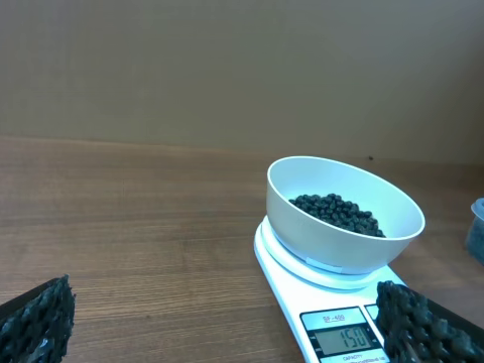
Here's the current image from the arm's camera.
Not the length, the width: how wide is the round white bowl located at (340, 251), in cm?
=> 13.5 centimeters.
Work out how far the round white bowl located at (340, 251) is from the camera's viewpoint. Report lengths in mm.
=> 292 millimeters.
